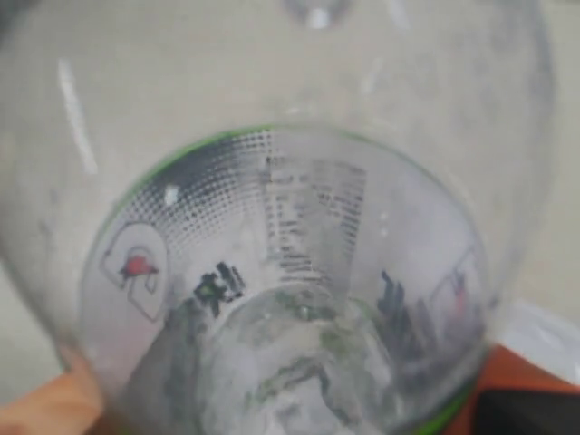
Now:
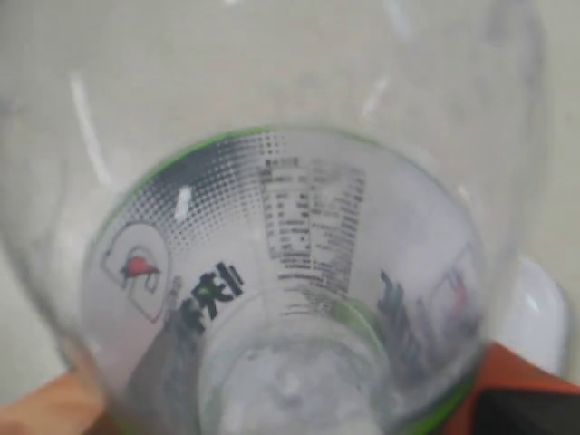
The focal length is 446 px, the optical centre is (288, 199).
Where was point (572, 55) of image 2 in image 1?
out of view
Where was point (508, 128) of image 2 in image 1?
[540, 190]
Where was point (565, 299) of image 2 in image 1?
out of view
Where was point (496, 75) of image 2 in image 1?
[527, 139]
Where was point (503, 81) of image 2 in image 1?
[534, 144]
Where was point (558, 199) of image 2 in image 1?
out of view
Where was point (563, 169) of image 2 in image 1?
out of view
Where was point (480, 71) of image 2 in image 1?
[512, 135]
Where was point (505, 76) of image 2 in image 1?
[536, 140]
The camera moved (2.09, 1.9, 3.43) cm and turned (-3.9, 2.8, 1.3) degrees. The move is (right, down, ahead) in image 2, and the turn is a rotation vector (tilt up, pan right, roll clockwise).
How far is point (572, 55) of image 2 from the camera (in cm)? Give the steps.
Match in image 1: out of view, so can't triangulate
Depth ≈ 41.9 cm
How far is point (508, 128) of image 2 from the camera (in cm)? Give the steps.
Match in image 1: (540, 190)
Lens distortion: small
Corrected for the turn = (540, 190) rotated by (3.9, -2.8, -1.3) degrees = (512, 155)
Disparity in y = 155 - 128 = 27 px
Pixels from centre = 155 - 199 = -44 px
Depth = (focal length × move down - pixels from centre × move ahead) / disparity = (446 × 1.9 - (-44) × 3.43) / 27 = (847.4 - (-150.92)) / 27 = 998.32 / 27 = 37.0 cm
